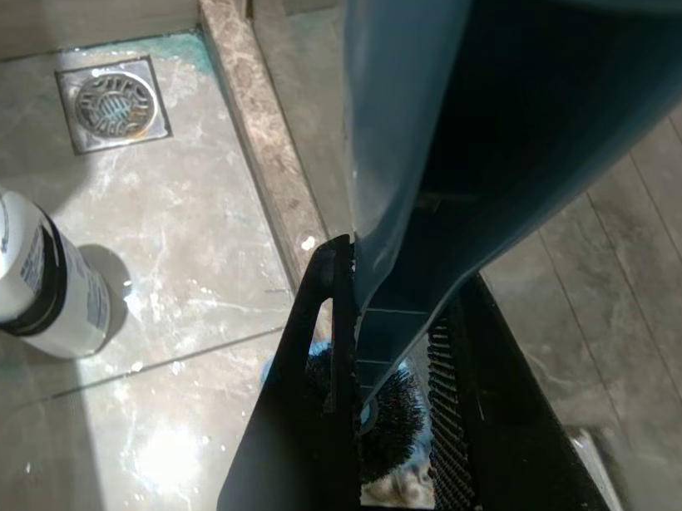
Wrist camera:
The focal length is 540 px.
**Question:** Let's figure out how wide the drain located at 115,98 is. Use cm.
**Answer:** 7.2cm

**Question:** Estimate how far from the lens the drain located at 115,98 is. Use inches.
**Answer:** 19.9in

